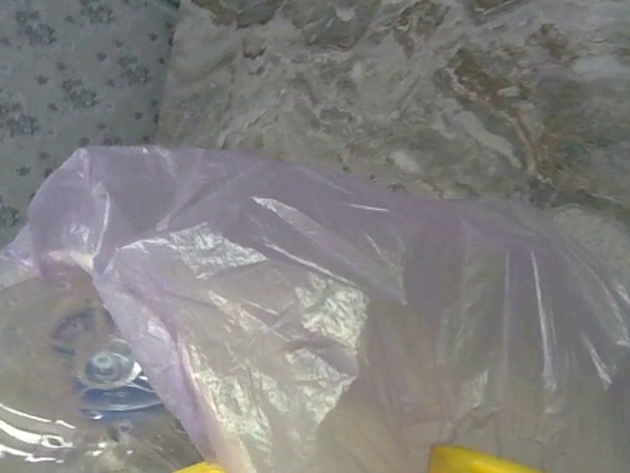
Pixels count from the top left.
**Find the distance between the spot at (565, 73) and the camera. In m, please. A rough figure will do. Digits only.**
0.37

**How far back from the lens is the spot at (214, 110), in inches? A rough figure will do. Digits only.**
27

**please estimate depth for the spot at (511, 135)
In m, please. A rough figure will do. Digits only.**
0.39

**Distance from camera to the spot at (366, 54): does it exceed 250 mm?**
Yes

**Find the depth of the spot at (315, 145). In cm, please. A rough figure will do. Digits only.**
53

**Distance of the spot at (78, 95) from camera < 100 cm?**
Yes

